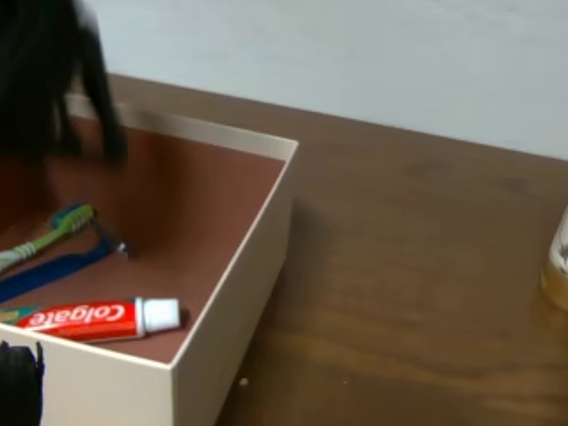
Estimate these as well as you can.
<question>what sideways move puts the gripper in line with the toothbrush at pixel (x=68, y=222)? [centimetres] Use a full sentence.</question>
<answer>Centering the tool tip on the toothbrush at pixel (x=68, y=222) calls for a sideways translation of 17.3 centimeters to the left.</answer>
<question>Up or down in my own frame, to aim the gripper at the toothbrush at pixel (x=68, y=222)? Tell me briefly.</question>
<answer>It's down in the gripper's frame.</answer>
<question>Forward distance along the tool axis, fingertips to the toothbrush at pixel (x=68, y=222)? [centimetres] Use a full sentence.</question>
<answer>For the fingertips to be even with the toothbrush at pixel (x=68, y=222), the arm must advance 27.0 centimeters.</answer>
